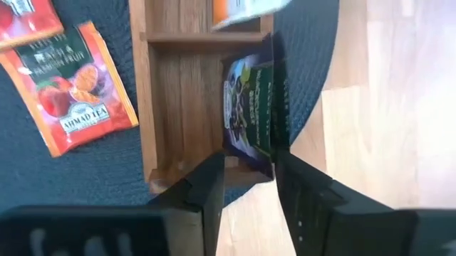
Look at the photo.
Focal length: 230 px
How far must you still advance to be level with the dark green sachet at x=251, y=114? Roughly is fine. Approximately 2 cm.
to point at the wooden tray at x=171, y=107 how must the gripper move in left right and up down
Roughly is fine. Left 5 cm, up 1 cm.
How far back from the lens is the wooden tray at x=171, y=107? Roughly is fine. Approximately 17 cm.
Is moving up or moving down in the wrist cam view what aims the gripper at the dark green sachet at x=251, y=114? Up.
